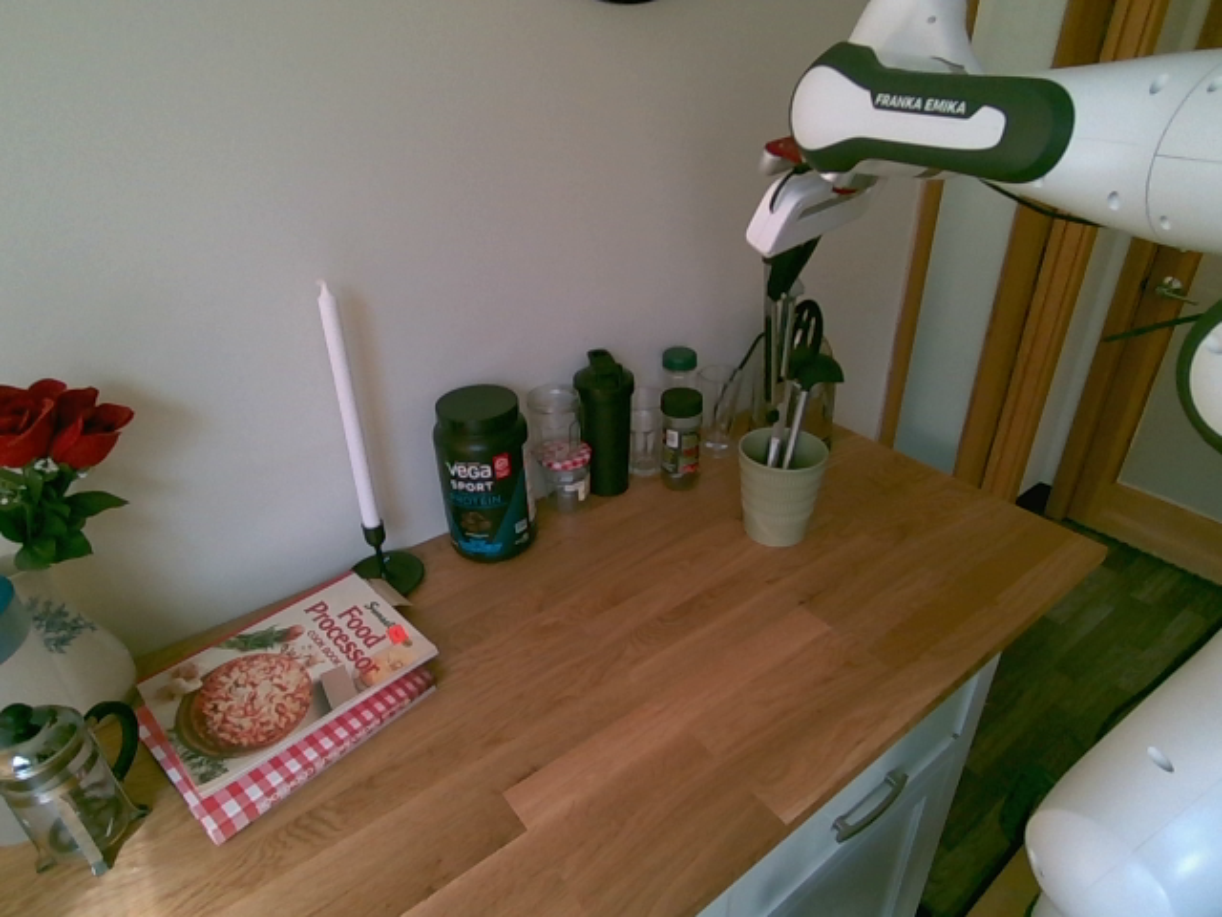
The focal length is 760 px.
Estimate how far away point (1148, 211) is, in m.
0.457
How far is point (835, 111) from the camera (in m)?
0.603
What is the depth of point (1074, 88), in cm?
46.8
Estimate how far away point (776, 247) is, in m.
0.788
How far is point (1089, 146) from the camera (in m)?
0.466
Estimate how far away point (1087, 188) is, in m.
0.478
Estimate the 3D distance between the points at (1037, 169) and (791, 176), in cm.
28.6
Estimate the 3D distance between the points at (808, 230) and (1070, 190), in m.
0.344
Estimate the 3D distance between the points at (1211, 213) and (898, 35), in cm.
34.5
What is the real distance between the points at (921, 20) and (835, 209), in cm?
20.3
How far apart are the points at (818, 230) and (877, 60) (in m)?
0.240
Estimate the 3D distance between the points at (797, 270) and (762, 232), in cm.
12.7
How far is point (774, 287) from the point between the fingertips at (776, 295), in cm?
1.7
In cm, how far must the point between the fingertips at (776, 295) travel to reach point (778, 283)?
2.6
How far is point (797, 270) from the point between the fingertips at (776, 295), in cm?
4.6
